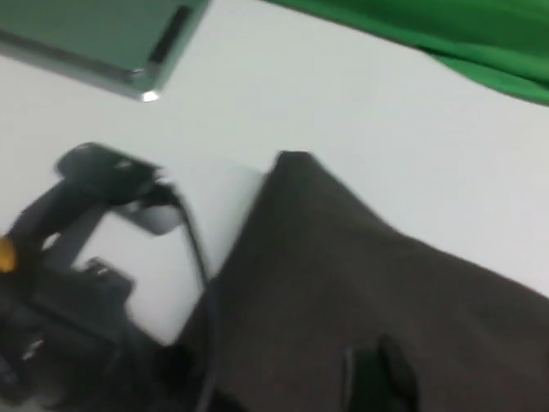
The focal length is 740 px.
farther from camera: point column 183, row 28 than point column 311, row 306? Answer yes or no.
yes
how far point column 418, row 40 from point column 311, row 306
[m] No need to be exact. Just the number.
0.23
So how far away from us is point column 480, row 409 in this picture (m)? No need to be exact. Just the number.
0.44
